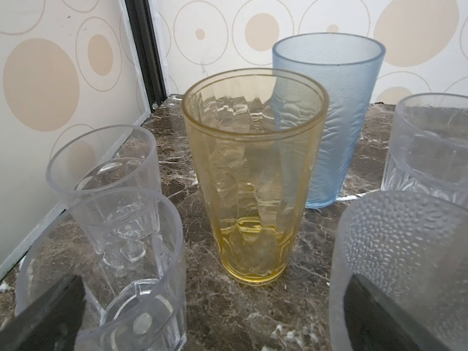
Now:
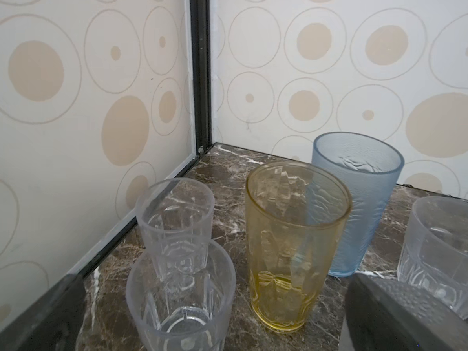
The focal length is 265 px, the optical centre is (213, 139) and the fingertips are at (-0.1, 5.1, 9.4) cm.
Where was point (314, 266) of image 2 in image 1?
[286, 198]
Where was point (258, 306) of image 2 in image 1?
[227, 260]
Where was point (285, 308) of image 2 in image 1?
[259, 255]
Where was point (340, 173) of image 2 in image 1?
[308, 71]
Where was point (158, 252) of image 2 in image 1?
[89, 221]
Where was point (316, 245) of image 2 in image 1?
[287, 165]
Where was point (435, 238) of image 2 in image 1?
[427, 136]
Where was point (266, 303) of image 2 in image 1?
[234, 255]
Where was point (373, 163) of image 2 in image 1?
[347, 56]
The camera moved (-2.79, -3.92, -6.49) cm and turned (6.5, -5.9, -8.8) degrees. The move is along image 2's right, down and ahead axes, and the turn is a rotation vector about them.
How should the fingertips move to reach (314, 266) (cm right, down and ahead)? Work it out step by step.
In image 1: (286, 198)
Lens distortion: small, but non-square pixels can throw off triangulation
Estimated depth ≈ 20.6 cm
Right of the camera ≈ 7.9 cm
Down from the camera ≈ 9.2 cm
Offset = (right, down, depth) - fingertips = (7.9, 9.2, 20.6) - (-0.1, 5.1, 9.4) = (8.0, 4.1, 11.2) cm
Between the fingers? no
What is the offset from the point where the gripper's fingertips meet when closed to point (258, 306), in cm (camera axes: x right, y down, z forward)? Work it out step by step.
In image 1: (227, 260)
Lens distortion: small
Without the rotation = (227, 260) rotated by (-6.5, 5.9, 8.8) degrees = (234, 302)
Disparity in x = 234 - 258 = -24 px
Pixels from centre = 234 - 213 = 21 px
Depth = (focal length * move right - pixels from centre * move ahead) / disparity = (265 * (-2.79) - 21 * (-6.49)) / (-24) = (-739.35 - (-136.29)) / (-24) = -603.06 / (-24) = 25.1 cm
Right of the camera ≈ 4.2 cm
Down from the camera ≈ 14.8 cm
Offset = (right, down, depth) - fingertips = (4.2, 14.8, 25.1) - (-0.1, 5.1, 9.4) = (4.3, 9.7, 15.7) cm
Between the fingers? no
